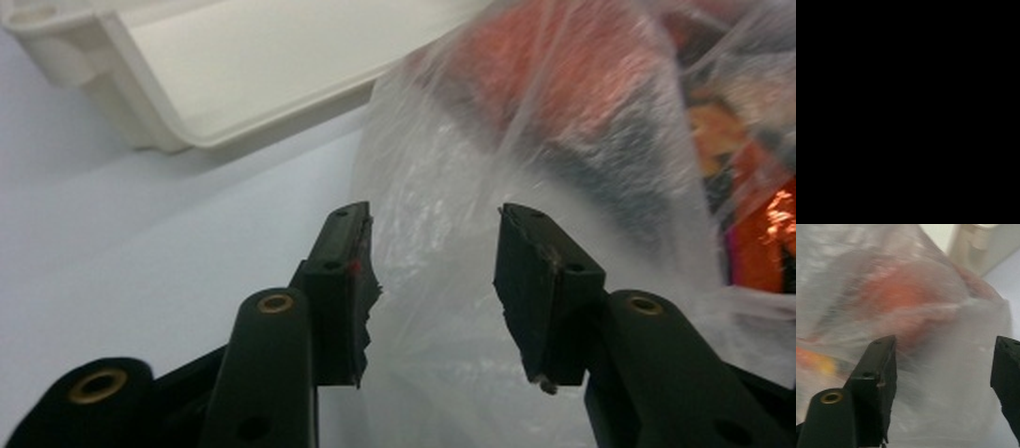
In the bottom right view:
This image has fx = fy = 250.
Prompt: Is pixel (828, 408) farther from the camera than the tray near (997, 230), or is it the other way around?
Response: The tray near (997, 230) is the farther one.

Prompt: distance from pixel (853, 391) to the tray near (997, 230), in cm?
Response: About 22.4 centimeters, straight-line.

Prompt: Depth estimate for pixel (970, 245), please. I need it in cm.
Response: 24.9 centimeters or so.

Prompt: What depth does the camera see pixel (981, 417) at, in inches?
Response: Roughly 7.6 inches from the viewpoint.

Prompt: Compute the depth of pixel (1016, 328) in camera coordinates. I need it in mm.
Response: Roughly 255 millimeters.

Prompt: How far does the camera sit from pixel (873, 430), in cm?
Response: Close to 7.9 centimeters.

